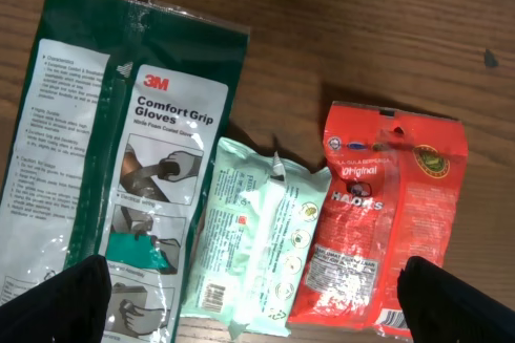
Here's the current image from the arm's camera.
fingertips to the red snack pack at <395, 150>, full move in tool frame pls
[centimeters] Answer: right by 9.8 cm, down by 2.7 cm and forward by 13.9 cm
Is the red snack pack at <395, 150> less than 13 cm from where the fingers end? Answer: no
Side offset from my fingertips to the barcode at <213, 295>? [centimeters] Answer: left by 2.5 cm
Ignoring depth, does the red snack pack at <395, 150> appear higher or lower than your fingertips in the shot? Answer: higher
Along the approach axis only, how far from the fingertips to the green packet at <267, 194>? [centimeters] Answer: 12.0 cm
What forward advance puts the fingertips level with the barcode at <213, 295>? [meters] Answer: 0.094 m
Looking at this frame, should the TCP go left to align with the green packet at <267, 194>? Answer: no
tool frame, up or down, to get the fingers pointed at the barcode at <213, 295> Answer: down
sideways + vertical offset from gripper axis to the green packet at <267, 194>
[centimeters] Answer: right by 1.0 cm and down by 5.1 cm
